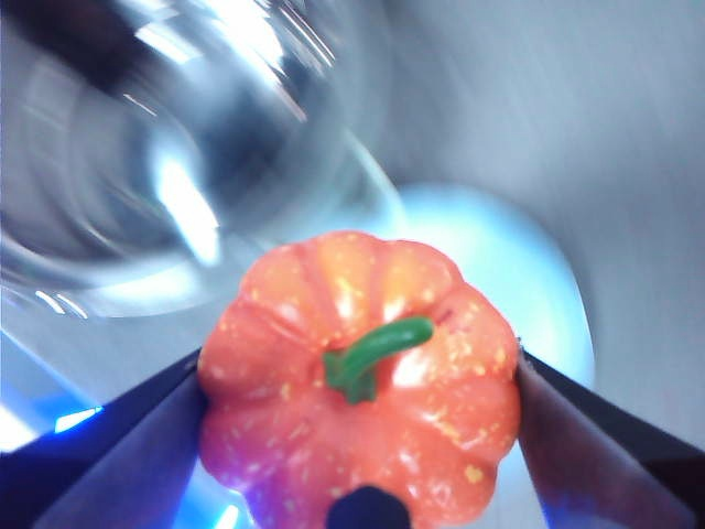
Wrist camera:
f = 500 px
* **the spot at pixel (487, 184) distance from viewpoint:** 0.361 m
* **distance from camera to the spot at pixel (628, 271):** 0.349 m
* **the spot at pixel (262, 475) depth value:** 0.106 m
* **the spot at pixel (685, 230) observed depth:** 0.348 m
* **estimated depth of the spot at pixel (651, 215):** 0.350 m
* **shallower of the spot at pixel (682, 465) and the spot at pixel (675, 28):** The spot at pixel (682, 465)
